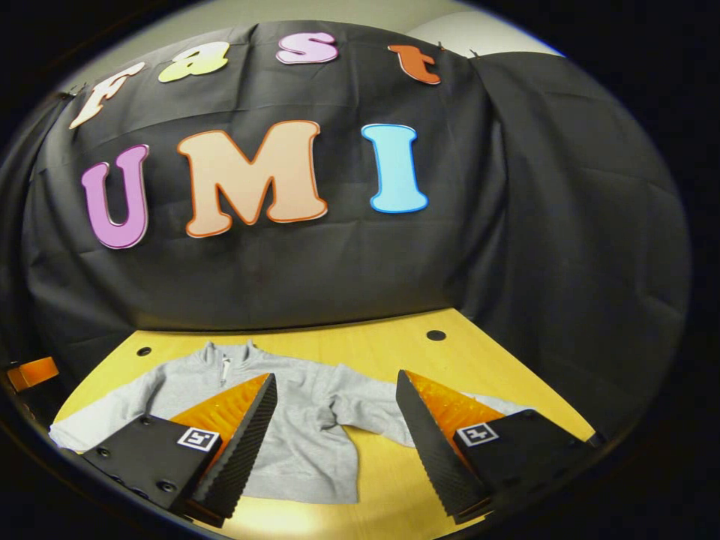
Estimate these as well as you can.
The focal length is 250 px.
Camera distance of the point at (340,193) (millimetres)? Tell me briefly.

Relative to the camera, the point at (340,193) sits at a depth of 648 millimetres.

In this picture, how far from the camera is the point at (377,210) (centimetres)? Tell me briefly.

The point at (377,210) lies at roughly 68.9 centimetres from the camera.

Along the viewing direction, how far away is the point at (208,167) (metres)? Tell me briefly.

The range from the camera to the point at (208,167) is 0.503 metres.

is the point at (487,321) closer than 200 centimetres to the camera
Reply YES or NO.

YES.

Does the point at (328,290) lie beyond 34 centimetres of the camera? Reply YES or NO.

YES.

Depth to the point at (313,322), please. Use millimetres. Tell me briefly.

The point at (313,322) lies at roughly 728 millimetres from the camera.

